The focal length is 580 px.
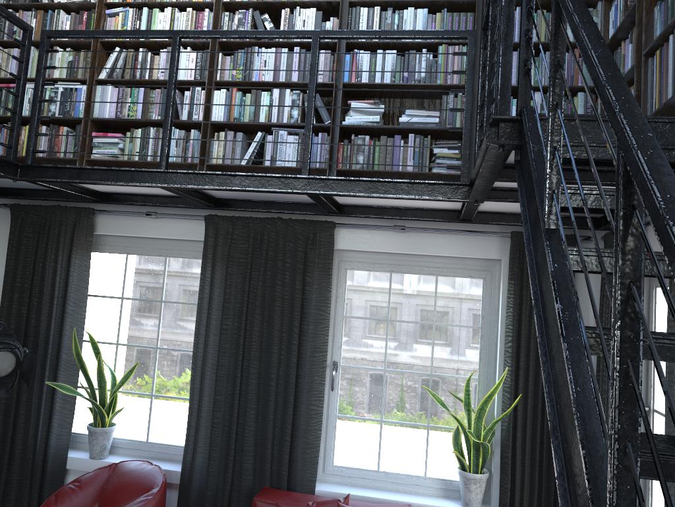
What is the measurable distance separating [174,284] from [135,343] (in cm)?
53

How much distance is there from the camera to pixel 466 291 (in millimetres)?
4023

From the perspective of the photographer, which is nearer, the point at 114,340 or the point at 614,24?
the point at 614,24

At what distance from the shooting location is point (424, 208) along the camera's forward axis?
391cm

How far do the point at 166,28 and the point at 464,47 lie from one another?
6.85 feet

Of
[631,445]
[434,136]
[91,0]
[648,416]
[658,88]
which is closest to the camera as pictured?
[631,445]

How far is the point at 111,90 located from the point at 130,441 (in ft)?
8.33

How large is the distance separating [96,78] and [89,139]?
449mm

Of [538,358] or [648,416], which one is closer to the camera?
[648,416]

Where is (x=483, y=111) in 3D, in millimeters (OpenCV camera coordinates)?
(748, -608, 2992)

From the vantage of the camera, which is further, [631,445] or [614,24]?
[614,24]

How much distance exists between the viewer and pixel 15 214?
438 cm

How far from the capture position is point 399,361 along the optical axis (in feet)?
13.3

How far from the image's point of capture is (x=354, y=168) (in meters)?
3.83

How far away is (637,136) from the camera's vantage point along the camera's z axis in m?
0.77

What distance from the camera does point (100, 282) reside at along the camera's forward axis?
4462mm

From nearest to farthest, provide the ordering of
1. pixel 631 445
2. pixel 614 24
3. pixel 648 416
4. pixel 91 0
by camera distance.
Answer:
pixel 631 445, pixel 614 24, pixel 648 416, pixel 91 0

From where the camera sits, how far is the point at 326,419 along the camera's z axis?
13.3ft

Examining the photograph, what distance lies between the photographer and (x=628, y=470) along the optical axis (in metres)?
0.76

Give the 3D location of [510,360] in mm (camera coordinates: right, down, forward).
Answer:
(1091, 819, 3682)

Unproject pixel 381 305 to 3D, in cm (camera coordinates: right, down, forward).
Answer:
(31, 53, 411)

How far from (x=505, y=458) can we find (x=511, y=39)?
8.85 feet

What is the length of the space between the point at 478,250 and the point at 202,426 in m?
2.20
